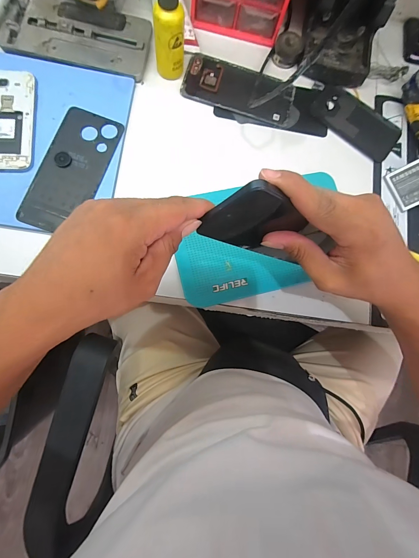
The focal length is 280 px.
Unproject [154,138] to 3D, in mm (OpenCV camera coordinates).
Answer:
(-72, -184, 362)

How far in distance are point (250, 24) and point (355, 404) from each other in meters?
0.599

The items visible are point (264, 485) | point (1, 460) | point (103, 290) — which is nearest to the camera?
point (103, 290)

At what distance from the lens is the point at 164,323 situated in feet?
1.668

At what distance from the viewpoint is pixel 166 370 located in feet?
1.576

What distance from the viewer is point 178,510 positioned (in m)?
0.190

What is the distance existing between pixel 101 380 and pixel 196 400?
16.5 cm

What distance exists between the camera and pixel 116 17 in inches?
14.24

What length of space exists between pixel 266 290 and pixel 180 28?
0.316 m

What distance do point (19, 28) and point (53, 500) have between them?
0.610 metres

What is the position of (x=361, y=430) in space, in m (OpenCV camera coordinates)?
(0.250, 0.250, 0.458)

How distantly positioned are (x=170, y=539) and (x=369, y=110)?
52.4 cm

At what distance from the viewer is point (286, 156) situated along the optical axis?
380 mm

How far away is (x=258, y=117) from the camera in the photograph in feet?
1.243

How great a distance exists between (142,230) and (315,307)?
25.9cm

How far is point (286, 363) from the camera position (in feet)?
1.400

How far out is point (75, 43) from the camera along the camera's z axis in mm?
354

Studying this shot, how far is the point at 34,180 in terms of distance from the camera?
0.326 m

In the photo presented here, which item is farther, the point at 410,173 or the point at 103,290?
the point at 410,173

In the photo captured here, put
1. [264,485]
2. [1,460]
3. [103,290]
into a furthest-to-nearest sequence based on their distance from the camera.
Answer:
1. [1,460]
2. [264,485]
3. [103,290]

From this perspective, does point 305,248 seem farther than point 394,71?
No

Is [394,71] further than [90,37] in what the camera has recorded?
Yes

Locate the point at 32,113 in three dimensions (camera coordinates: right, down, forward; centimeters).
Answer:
(-21.2, -19.9, 33.3)
